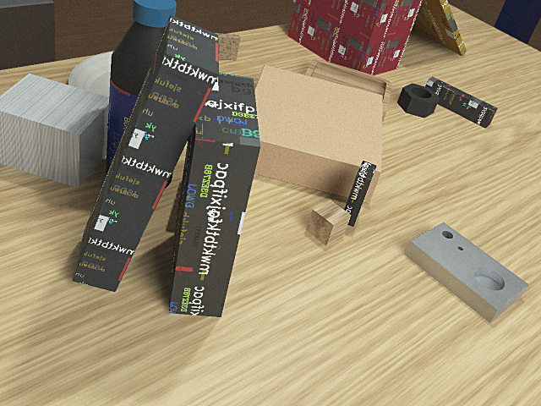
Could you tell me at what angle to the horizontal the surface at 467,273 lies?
0°
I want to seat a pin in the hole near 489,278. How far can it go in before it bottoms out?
7 millimeters
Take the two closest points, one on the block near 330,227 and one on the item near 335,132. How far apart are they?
40 millimeters
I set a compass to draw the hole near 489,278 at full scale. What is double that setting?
25 millimeters
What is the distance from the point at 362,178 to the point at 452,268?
101 millimeters
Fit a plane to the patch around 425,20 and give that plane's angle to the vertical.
52°
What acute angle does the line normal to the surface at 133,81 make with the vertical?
90°
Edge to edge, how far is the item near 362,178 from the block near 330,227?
11 millimeters
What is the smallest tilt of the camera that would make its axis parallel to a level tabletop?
38°
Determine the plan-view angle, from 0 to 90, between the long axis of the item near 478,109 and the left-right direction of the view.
37°
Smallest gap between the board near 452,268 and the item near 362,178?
48 millimeters
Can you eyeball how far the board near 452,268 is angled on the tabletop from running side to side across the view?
48°
